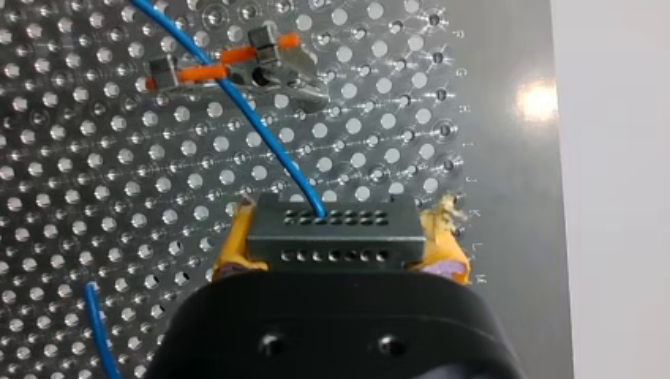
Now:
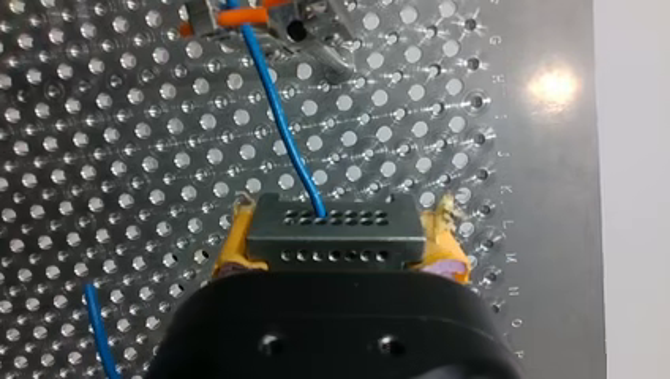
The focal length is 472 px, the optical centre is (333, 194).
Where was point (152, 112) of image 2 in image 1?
[134, 139]
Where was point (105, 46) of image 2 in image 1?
[89, 75]
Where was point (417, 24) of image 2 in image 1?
[388, 57]
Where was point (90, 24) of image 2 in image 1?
[75, 54]
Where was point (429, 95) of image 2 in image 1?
[399, 124]
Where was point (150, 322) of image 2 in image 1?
[132, 343]
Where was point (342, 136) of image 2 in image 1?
[317, 162]
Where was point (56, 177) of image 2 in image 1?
[40, 201]
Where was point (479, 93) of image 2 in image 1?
[447, 123]
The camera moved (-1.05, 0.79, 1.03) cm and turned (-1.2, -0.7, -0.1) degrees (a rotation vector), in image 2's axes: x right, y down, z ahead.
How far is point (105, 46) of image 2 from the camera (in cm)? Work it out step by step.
In image 1: (89, 75)
Lens distortion: small
Corrected for the turn = (89, 75) rotated by (1.2, 0.7, 0.1) degrees = (95, 65)
Disparity in y = 65 − 46 = 19 px
Pixels from centre = 65 − 194 = -129 px
Depth = (focal length × move down − pixels from centre × move ahead) ÷ disparity = (472 × 0.79 − (-129) × 1.03) ÷ 19 = (372.88 − (-132.87)) ÷ 19 = 505.75 ÷ 19 = 26.6 cm
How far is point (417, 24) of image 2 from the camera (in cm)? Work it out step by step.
In image 1: (388, 57)
Lens distortion: small
Corrected for the turn = (388, 57) rotated by (1.2, 0.7, 0.1) degrees = (394, 46)
Disparity in x = 394 − 417 = -23 px
Pixels from centre = 394 − 333 = 61 px
Depth = (focal length × move right − pixels from centre × move ahead) ÷ disparity = (472 × (-1.05) − 61 × 1.03) ÷ (-23) = (-495.6 − 62.83) ÷ (-23) = -558.43 ÷ (-23) = 24.3 cm
